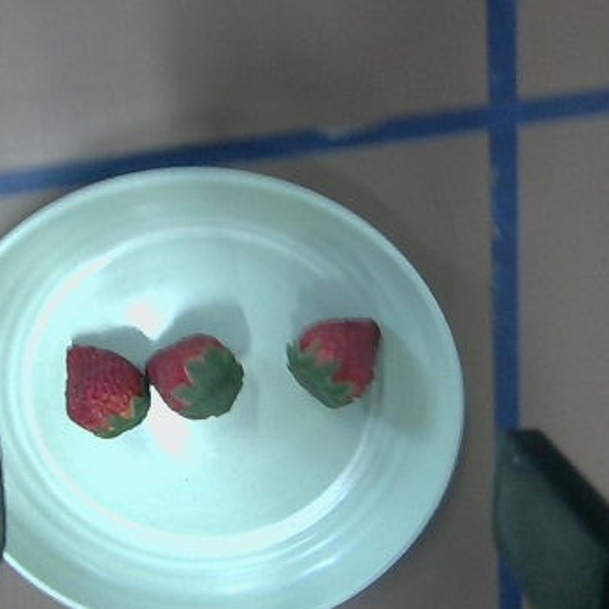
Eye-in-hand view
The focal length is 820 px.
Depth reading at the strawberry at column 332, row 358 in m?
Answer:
0.289m.
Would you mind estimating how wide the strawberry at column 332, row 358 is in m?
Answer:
0.031m.
